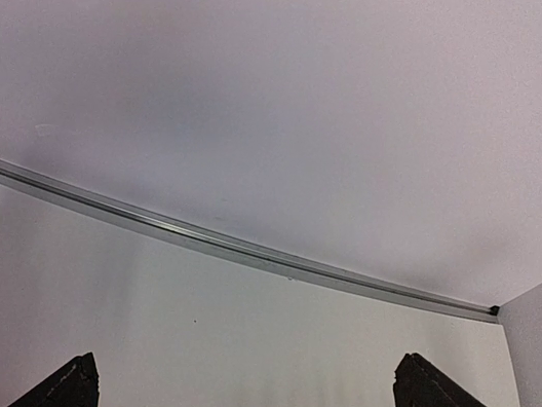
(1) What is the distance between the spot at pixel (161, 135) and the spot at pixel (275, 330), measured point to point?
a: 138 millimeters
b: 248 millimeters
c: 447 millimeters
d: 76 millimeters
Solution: b: 248 millimeters
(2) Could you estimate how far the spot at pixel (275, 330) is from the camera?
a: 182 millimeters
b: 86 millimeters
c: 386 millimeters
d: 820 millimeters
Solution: c: 386 millimeters
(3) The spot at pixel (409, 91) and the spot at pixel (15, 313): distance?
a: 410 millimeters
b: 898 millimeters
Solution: a: 410 millimeters
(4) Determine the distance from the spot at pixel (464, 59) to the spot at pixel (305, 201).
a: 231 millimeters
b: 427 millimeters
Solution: a: 231 millimeters
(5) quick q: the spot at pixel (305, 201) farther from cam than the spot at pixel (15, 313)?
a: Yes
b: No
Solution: a: Yes
